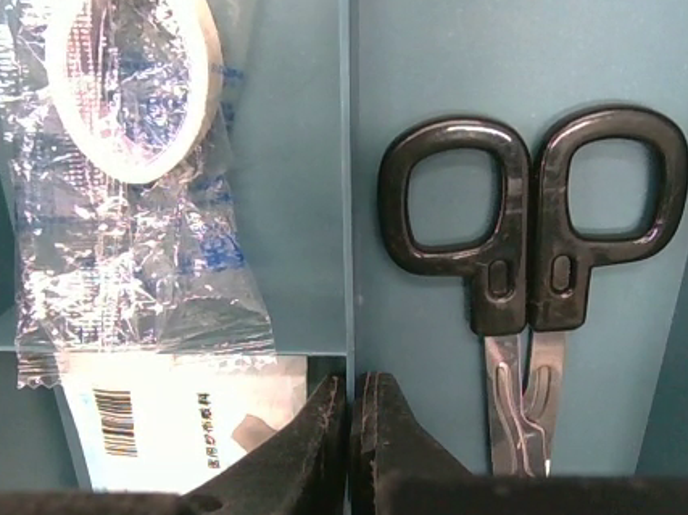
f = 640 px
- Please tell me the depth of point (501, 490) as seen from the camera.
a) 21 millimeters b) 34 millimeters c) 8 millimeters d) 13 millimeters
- b) 34 millimeters
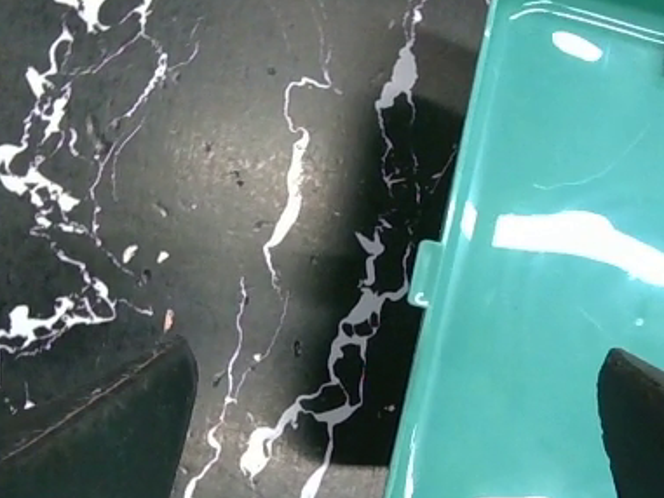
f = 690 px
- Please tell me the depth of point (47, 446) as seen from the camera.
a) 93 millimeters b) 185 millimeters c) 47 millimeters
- a) 93 millimeters
